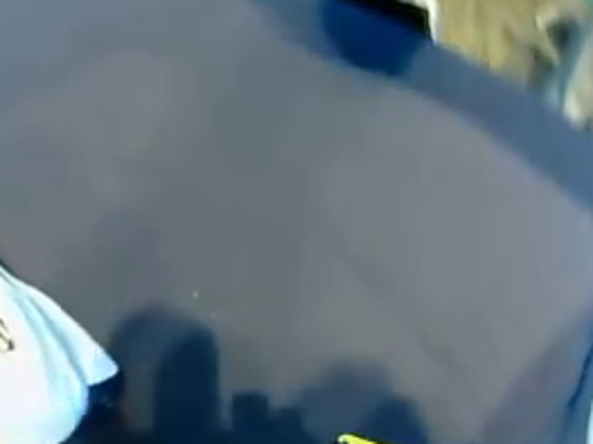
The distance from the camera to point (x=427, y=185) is 34.3cm.
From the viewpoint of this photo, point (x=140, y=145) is 31.0cm away.
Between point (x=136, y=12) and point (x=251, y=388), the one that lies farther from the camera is point (x=136, y=12).
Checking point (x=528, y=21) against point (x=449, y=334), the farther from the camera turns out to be point (x=528, y=21).
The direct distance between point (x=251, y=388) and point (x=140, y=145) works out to 17.6cm.
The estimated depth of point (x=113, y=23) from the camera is 34.0cm.
